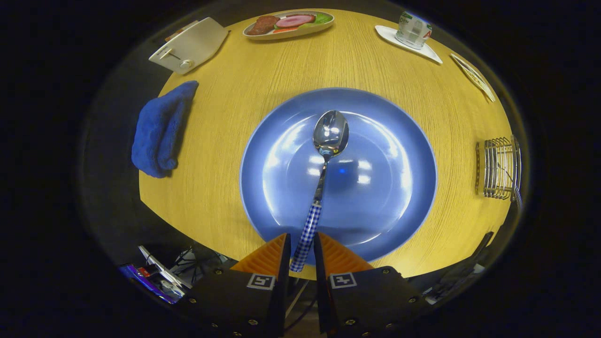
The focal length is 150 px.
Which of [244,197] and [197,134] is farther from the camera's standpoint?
[197,134]

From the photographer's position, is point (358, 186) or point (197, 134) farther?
point (197, 134)

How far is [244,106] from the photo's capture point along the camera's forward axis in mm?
192

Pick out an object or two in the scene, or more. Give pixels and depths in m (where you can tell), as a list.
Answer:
- folded blue cloth (160, 129)
- blue plate (399, 155): 0.150 m
- round yellow wooden table (225, 131): 0.198 m
- wire cutlery holder (498, 169)
- can (412, 29)
- white saucer (429, 50)

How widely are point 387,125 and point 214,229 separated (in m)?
0.300

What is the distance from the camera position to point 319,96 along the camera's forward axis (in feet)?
0.495

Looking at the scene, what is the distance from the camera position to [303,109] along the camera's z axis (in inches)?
6.26

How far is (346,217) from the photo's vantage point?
164mm

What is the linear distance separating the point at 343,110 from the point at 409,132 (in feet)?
0.265

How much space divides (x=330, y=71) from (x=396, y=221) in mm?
243

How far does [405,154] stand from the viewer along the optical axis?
147mm

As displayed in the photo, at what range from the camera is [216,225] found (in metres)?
0.207

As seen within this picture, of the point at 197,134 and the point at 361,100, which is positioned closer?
the point at 361,100

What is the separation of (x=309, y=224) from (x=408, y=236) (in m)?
0.112

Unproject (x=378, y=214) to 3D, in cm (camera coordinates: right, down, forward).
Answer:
(8.5, 5.2, 15.7)

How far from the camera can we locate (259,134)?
154 mm

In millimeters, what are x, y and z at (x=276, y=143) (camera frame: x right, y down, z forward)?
(-31, -41, 170)

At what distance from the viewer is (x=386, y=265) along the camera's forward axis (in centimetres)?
16.1
